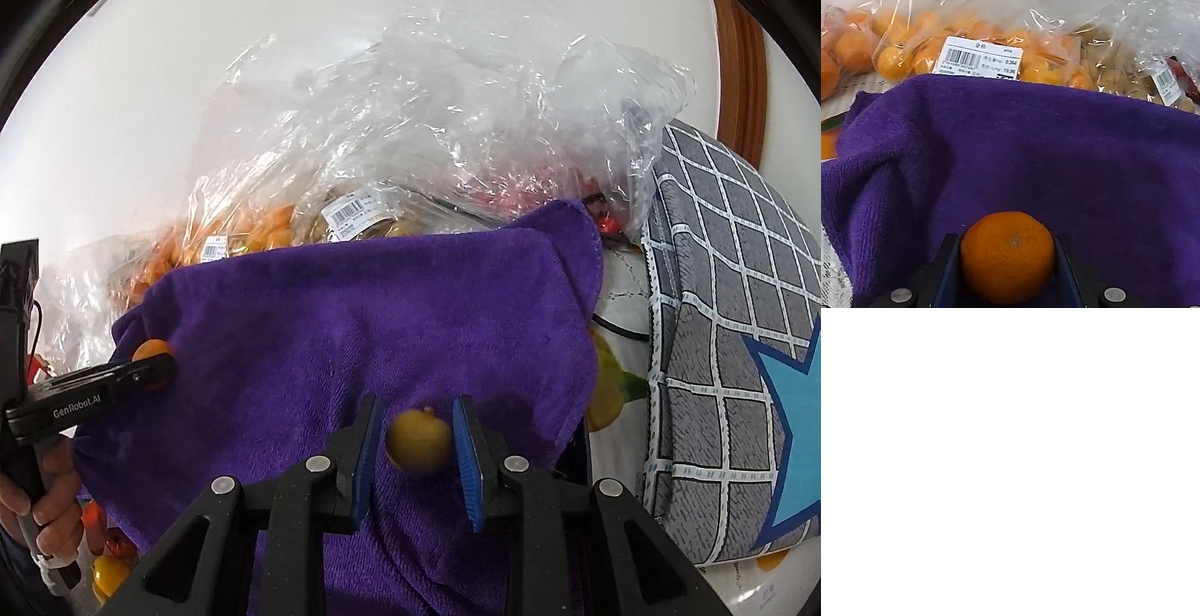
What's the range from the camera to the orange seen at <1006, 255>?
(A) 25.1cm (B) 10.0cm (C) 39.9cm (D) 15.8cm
B
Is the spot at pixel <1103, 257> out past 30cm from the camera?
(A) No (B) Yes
A
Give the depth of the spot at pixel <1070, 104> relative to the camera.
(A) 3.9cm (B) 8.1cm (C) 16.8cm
C
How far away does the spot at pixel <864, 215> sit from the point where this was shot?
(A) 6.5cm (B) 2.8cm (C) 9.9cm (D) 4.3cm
C
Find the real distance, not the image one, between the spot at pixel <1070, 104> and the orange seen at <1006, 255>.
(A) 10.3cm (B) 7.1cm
A
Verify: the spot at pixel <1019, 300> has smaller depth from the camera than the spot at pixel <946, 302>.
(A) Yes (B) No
B
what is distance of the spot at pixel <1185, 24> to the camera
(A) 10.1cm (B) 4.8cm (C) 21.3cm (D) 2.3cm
C
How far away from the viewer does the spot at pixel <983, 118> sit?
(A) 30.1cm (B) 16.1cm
B
